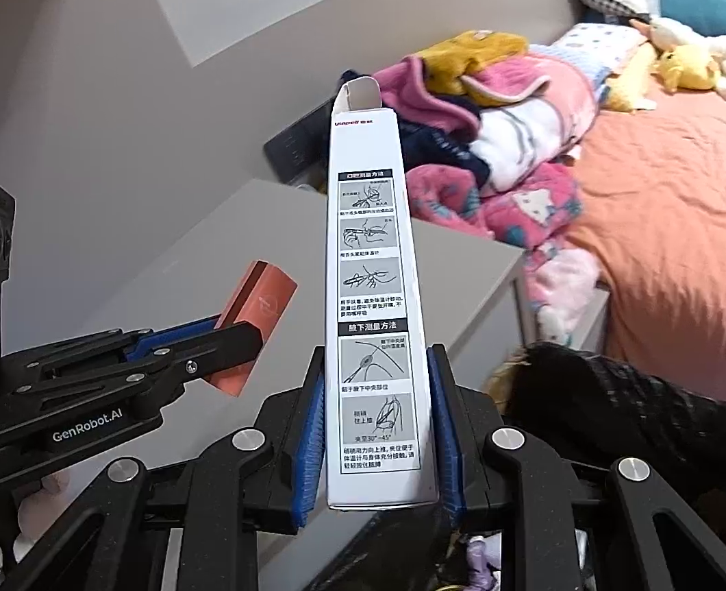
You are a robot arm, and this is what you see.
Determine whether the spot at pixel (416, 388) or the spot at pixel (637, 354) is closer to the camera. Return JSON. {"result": "spot at pixel (416, 388)"}
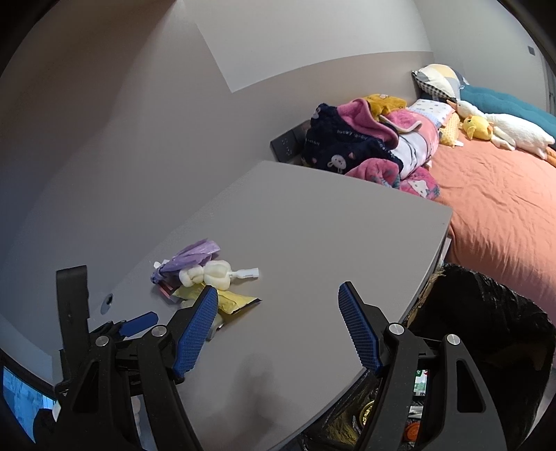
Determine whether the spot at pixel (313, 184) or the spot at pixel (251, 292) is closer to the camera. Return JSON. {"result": "spot at pixel (251, 292)"}
